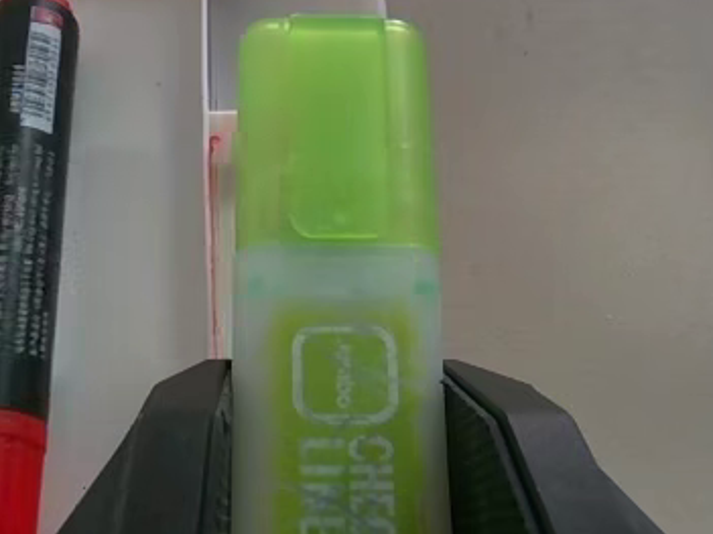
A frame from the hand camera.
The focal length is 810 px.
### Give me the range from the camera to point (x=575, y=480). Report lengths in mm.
It's 70 millimeters away.

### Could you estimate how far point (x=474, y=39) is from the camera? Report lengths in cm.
Approximately 20.8 centimeters.

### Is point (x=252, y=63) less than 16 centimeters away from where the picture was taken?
Yes

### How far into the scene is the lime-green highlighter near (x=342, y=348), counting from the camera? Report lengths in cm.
8.8 centimeters or so.

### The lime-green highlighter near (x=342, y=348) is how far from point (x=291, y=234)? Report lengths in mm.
15 millimeters or so.

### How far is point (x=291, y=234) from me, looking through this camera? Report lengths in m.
Roughly 0.094 meters from the viewpoint.

